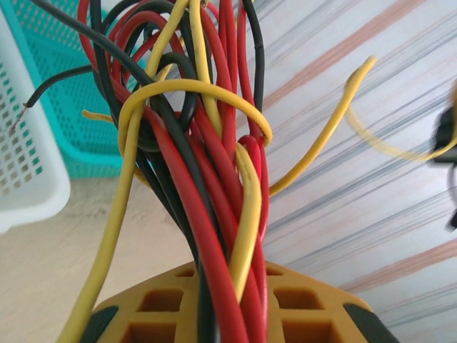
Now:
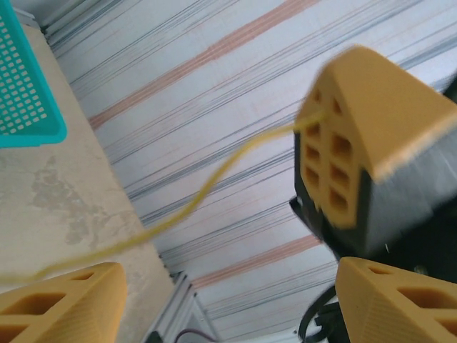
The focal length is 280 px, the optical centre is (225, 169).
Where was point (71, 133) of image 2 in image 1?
hidden
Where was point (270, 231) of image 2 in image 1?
[376, 250]
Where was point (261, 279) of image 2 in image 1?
[371, 304]
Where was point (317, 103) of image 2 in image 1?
moved
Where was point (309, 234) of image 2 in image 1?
[423, 250]
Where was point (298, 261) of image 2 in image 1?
[413, 282]
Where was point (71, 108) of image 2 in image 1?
hidden
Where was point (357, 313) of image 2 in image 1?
on the gripper
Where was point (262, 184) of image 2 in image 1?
[362, 199]
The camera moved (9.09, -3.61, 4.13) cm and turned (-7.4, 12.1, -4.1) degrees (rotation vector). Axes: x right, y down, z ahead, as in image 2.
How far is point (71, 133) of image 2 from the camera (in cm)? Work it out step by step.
Match in image 1: hidden, so can't triangulate
Depth ≈ 60.2 cm
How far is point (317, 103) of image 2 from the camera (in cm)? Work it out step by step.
Match in image 1: it moved, so can't triangulate
Depth ≈ 10.3 cm
